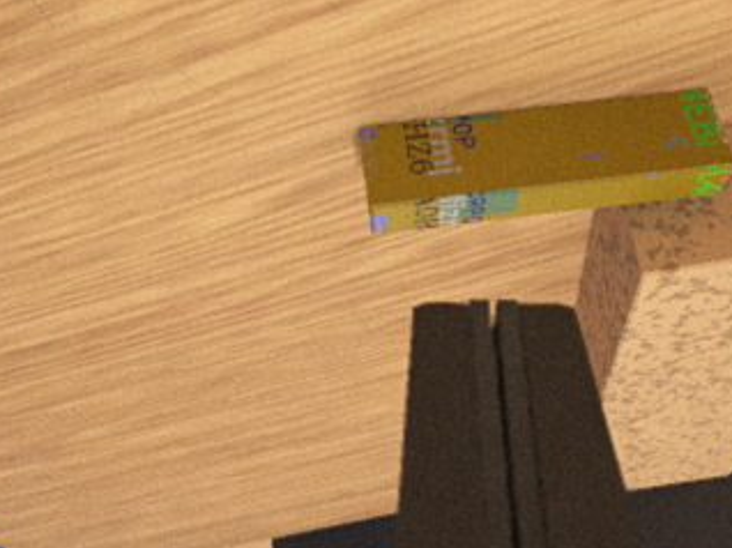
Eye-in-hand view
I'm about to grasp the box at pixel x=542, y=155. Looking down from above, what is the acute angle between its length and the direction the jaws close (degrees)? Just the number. 1
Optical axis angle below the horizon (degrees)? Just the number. 27
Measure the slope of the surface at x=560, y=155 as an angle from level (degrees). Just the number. 90
